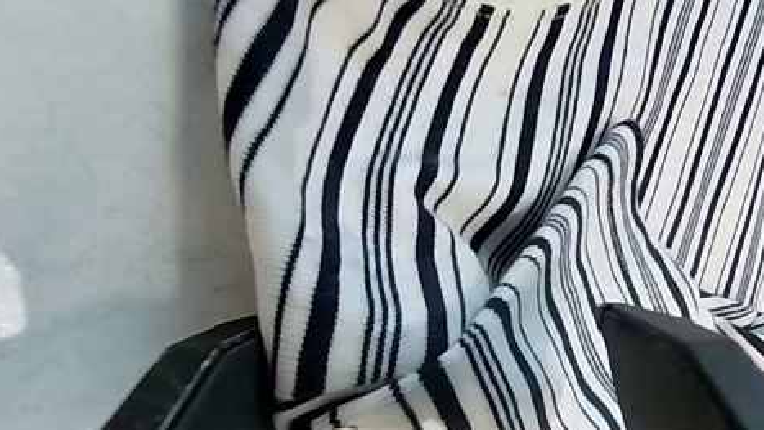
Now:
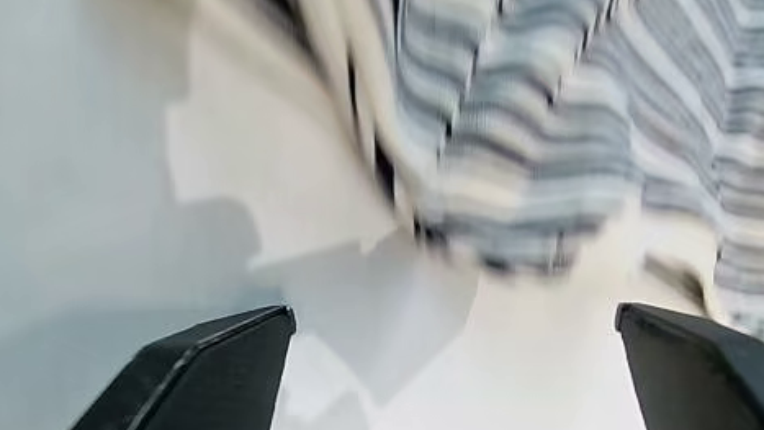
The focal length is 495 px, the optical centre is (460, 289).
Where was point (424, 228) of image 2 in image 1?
moved
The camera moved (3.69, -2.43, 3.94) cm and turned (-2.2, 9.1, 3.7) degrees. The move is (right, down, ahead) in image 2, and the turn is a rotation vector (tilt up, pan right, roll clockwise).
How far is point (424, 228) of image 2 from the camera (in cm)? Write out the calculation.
In image 1: it moved, so can't triangulate
Depth: about 12.5 cm
